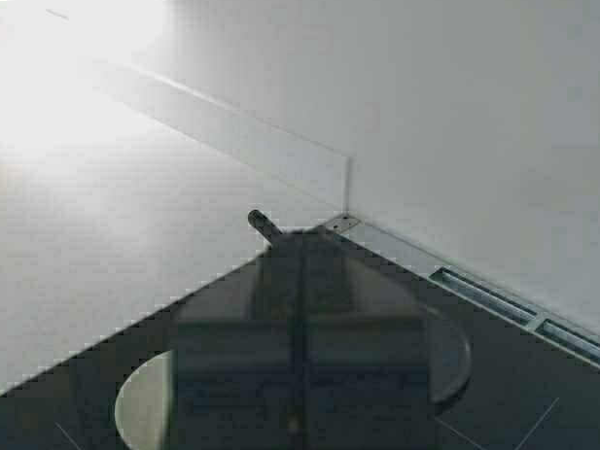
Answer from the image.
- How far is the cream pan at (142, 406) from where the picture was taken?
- 24.3 in.
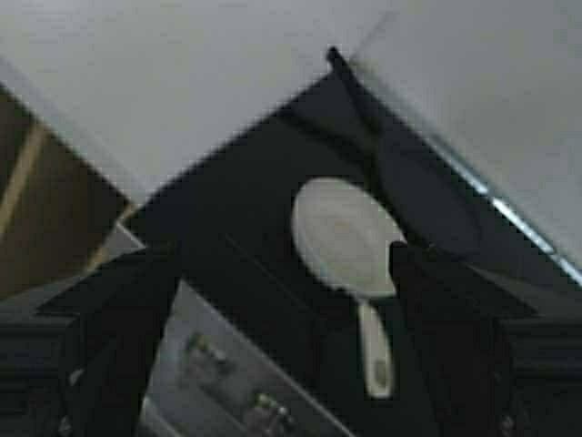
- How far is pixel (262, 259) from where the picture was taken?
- 23.5 in.
